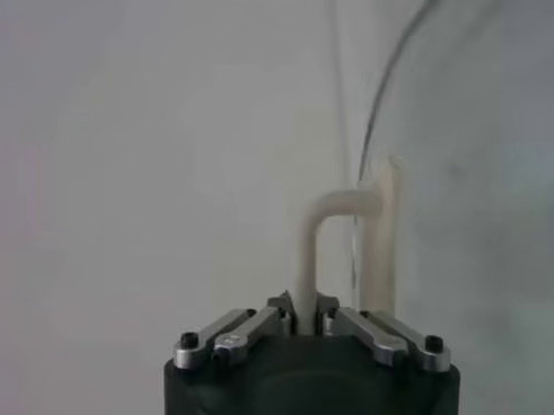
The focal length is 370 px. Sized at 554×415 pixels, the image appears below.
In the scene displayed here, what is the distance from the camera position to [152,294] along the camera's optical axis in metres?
0.506

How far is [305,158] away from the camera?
0.525 metres

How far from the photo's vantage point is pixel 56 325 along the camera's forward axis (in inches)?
19.52

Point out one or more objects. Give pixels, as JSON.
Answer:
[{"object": "handle", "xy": [309, 243]}]

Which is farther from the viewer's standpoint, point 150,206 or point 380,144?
point 150,206

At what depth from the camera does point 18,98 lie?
49.9 cm

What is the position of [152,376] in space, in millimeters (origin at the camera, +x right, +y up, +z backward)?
(-169, -229, -504)

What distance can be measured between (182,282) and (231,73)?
0.296 meters

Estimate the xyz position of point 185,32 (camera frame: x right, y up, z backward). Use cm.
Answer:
(-12.6, 24.2, -51.8)

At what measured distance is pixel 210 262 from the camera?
1.681ft

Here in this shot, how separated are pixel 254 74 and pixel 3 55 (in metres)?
0.331

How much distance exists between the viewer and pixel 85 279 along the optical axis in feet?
1.639

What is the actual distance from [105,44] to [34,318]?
37.8 cm

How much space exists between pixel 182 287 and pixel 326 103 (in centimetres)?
32.5

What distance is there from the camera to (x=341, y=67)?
0.518 m

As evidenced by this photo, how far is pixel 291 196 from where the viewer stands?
1.713ft

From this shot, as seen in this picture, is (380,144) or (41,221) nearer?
(380,144)
